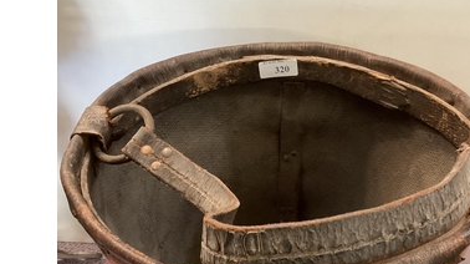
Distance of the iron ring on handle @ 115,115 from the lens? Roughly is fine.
~60 cm

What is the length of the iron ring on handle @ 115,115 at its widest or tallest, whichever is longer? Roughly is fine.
~5 cm

